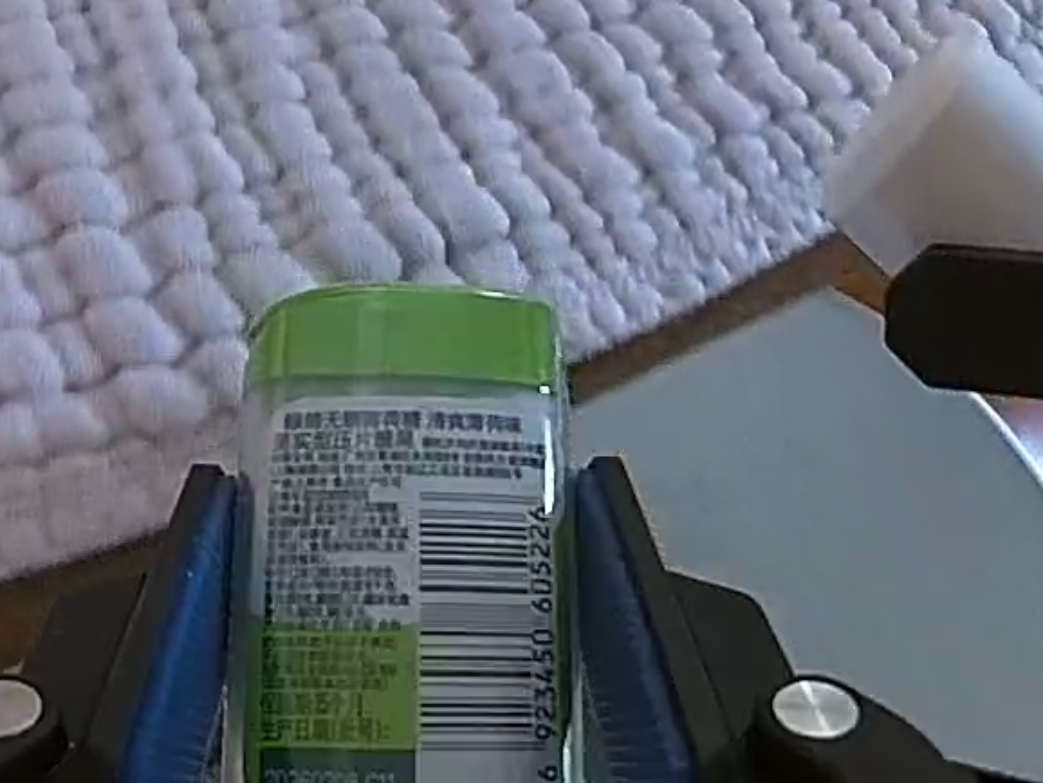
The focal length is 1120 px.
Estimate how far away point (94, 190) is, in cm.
17.0
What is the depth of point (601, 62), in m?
0.199
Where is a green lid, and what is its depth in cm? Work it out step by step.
Location: (341, 329)
Opposite edges: (253, 335), (557, 339)
Apparent span = √((557 - 253)² + (339 - 335)²) = 304 px
Actual span ≈ 3.2 cm
Distance from the camera = focal length × actual span / apparent span = 1120 × 3.2 / 304 = 11.8 cm
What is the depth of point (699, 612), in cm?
8.8
